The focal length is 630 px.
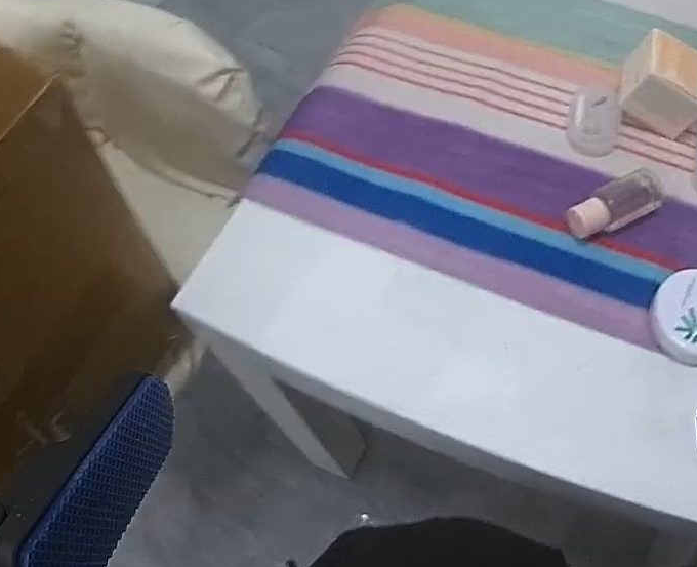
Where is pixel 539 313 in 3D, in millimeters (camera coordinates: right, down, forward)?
(107, 18, 345)

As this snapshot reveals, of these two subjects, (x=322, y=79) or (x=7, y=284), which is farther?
(x=322, y=79)

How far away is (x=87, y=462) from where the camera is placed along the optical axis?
0.086m

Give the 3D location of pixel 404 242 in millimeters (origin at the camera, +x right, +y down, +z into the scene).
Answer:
(34, -25, 380)

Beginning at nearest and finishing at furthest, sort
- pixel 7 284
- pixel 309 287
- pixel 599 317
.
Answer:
1. pixel 7 284
2. pixel 599 317
3. pixel 309 287

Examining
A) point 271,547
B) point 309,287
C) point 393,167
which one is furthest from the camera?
point 271,547

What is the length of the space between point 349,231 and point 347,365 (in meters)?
0.088

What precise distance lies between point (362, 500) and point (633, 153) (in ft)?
1.750

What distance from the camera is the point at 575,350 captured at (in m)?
0.332

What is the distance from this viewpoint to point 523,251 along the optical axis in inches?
14.39

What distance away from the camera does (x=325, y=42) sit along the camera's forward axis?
1.144 meters

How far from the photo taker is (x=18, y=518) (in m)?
0.073

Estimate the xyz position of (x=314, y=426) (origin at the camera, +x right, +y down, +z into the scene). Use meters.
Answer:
(-0.032, 0.126, 0.547)

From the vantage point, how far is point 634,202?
0.351 metres

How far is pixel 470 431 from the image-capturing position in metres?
0.321

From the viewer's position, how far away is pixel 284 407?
0.508 metres

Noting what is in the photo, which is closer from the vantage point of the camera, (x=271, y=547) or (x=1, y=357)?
(x=1, y=357)

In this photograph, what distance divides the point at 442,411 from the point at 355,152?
18.6 cm

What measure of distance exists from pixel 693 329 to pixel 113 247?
316 mm

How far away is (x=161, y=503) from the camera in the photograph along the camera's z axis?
771 mm

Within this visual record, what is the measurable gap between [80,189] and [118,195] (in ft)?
0.098

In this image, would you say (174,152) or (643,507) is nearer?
(643,507)

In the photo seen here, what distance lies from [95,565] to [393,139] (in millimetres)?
370
